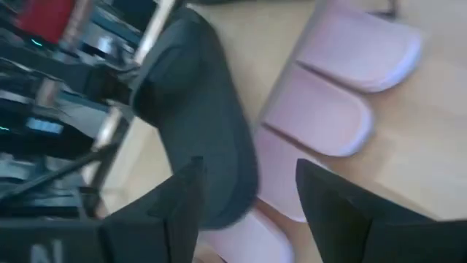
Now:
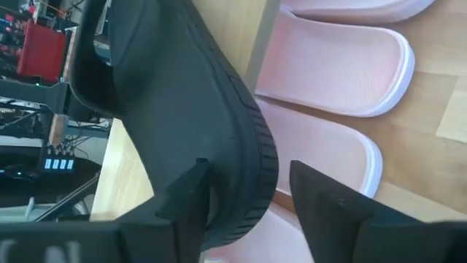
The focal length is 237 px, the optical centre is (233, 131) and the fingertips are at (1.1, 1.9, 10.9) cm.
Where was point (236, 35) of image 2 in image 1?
[255, 87]
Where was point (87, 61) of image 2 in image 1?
[144, 88]
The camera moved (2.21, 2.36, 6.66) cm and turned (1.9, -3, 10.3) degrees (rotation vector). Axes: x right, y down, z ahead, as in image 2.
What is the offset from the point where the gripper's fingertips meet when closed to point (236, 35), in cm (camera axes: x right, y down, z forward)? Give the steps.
Match in image 1: (255, 87)
Lens distortion: small
With the camera's turn undone = (255, 87) rotated by (-1.9, 3, -10.3) degrees = (260, 91)
Disparity in y = 91 - 35 = 56 px
Pixels from centre = 91 - 131 = -40 px
Depth = (focal length · move down - pixels from centre · move ahead) / disparity = (237 · 2.36 - (-40) · 6.66) / 56 = (559.32 - (-266.4)) / 56 = 825.72 / 56 = 14.7 cm
Right of the camera = (x - centre x) · depth / focal length = (236 - 233) · 14.7 / 237 = 0.2 cm
Down from the camera = (y - centre y) · depth / focal length = (35 - 131) · 14.7 / 237 = -6.0 cm
From the fingertips = (right, down, depth) - fingertips = (0.2, -6.0, 14.7) - (1.1, 1.9, 10.9) = (-0.9, -7.9, 3.8) cm
Would the fingertips close on that exact spot? no
